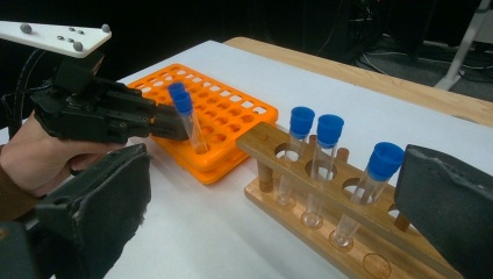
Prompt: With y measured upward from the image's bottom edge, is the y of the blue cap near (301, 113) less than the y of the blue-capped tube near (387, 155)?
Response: No.

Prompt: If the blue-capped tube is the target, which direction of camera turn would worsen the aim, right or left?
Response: Left.

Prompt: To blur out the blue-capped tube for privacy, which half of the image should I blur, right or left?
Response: Right.

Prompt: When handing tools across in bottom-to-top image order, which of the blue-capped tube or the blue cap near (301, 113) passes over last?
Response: The blue cap.

